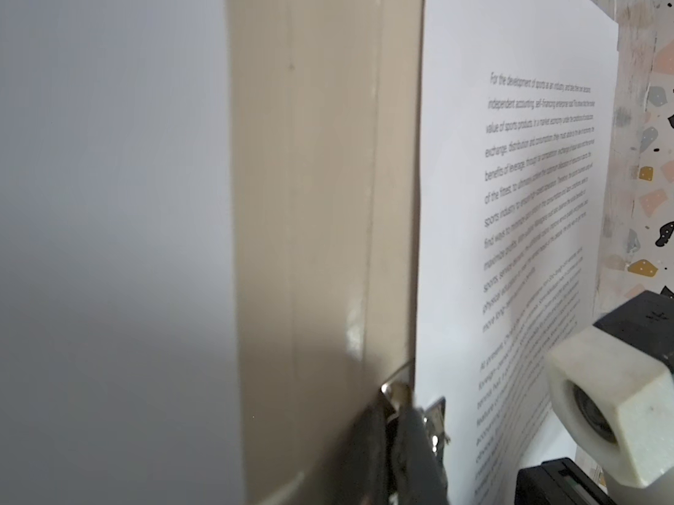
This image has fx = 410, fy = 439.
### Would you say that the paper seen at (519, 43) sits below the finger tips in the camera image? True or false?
False.

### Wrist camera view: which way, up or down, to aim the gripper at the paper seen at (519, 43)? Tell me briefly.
Up, toward the paper seen at (519, 43).

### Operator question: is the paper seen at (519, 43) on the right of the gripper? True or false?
True

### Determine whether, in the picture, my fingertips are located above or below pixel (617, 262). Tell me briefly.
In the picture, the fingertips are below pixel (617, 262).

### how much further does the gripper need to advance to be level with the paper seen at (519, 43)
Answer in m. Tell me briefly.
Close to 0.086 m.

